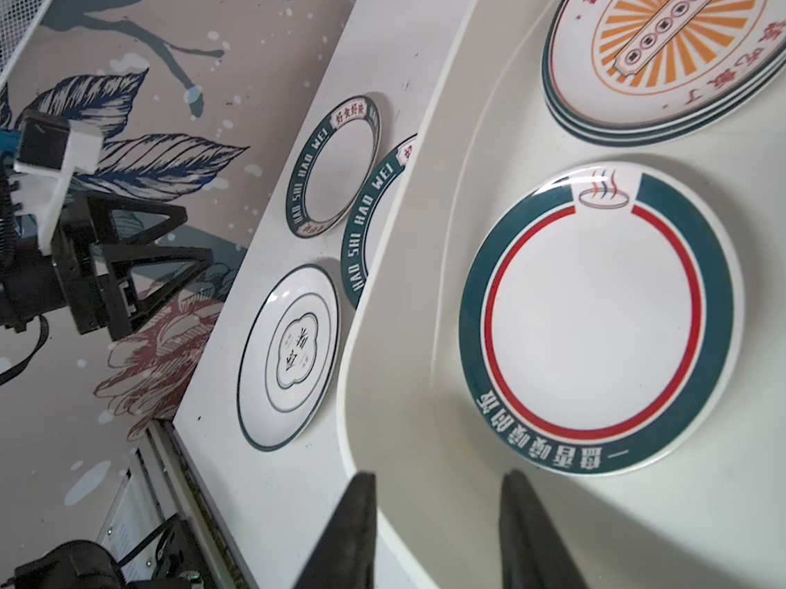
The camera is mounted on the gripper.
how much distance between gripper fingers and the plate at (603, 297)
I need it in m. Digits only. 0.221
